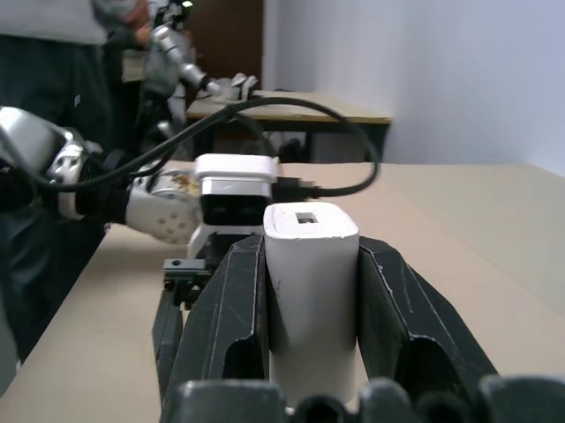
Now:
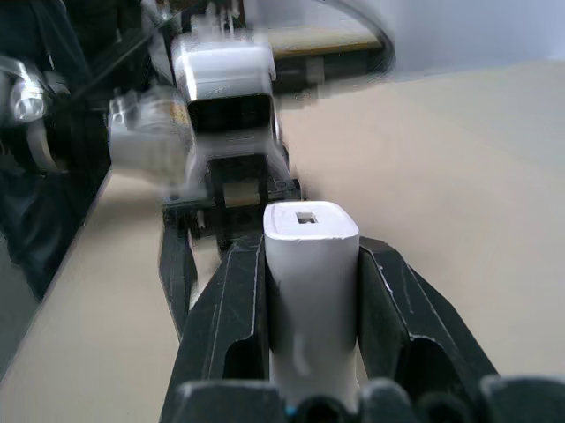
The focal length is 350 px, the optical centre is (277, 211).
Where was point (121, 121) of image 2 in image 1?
[141, 184]
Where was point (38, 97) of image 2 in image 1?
[76, 155]
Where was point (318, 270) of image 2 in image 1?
moved
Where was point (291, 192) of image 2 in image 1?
hidden
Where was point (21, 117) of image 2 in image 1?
[58, 170]
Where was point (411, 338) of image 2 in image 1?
on the gripper
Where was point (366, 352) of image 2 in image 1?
on the gripper
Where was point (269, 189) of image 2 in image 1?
hidden
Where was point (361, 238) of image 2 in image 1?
on the gripper
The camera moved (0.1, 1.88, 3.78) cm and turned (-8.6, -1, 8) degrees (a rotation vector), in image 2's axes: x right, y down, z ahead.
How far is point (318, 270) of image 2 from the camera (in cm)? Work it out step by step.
Same point in image 1: it moved, so can't triangulate
Depth ≈ 7.5 cm
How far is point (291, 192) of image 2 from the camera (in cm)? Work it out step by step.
Same point in image 1: hidden, so can't triangulate
Depth ≈ 18.8 cm
